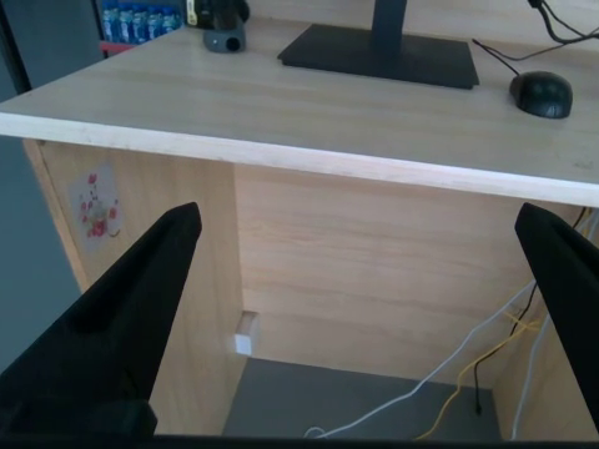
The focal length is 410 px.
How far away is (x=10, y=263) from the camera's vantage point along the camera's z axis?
4.632ft

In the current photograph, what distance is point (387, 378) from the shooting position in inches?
43.39

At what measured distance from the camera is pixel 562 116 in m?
0.37

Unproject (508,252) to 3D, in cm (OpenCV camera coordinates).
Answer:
(44.2, 6.0, 82.3)

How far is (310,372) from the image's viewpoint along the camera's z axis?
3.697 feet

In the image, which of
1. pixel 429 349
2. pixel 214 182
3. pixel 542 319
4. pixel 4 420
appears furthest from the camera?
pixel 429 349

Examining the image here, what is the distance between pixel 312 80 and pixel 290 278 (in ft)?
2.07

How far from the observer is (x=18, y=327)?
4.417 ft

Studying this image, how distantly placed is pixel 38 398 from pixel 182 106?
1.046 ft

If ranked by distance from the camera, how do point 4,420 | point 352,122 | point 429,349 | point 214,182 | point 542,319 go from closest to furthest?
point 4,420, point 352,122, point 214,182, point 542,319, point 429,349

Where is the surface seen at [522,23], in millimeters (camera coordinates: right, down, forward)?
(349, -316, 609)

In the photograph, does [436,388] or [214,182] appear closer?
[214,182]

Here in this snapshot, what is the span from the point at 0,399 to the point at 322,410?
1096mm

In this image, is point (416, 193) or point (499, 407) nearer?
point (416, 193)

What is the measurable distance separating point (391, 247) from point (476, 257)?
7.23 inches

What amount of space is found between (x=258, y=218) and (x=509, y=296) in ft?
1.96

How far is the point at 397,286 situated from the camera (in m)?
0.93

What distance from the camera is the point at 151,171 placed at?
1.702 ft

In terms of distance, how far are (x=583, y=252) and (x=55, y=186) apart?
0.44m

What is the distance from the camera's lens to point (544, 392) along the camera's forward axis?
83.1cm

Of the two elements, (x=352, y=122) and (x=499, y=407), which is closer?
(x=352, y=122)

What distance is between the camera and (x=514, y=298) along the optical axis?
0.89m

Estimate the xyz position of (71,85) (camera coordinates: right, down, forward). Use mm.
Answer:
(-210, -128, 390)
